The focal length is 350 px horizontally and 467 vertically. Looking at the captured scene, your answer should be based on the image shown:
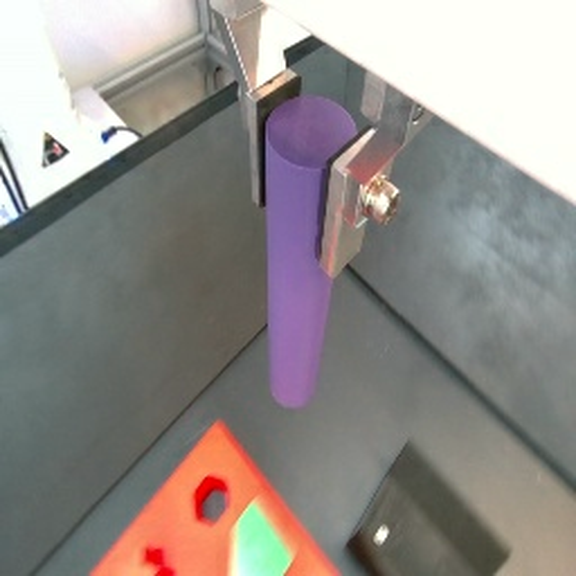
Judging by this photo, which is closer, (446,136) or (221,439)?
(221,439)

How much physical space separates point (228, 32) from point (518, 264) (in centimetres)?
42.8

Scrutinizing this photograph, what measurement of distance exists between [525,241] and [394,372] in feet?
0.638

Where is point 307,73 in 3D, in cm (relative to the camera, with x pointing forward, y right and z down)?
(49.1, 3.6, -22.9)

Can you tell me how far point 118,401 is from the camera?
381mm

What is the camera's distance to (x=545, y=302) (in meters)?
0.409

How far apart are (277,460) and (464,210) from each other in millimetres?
332

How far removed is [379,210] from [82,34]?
83.0 cm

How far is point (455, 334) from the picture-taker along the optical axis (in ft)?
1.517

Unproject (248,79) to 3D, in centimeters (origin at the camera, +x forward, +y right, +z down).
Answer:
(13.5, -1.2, -6.1)

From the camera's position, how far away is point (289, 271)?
0.527 ft

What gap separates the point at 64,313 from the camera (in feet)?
1.145

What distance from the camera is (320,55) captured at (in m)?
0.496

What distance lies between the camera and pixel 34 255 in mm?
334

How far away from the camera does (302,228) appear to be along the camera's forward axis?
0.469 feet

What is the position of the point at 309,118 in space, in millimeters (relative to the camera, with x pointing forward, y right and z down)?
(139, 11, -51)

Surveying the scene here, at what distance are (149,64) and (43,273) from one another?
0.592 m

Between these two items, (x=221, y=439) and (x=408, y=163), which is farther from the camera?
(x=408, y=163)

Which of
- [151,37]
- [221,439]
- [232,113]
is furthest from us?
[151,37]

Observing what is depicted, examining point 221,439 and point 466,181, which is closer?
point 221,439

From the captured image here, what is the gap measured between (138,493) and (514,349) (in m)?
0.461

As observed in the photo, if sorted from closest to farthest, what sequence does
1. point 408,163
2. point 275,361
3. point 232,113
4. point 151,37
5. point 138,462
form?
point 275,361 < point 138,462 < point 232,113 < point 408,163 < point 151,37

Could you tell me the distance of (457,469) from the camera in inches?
16.26
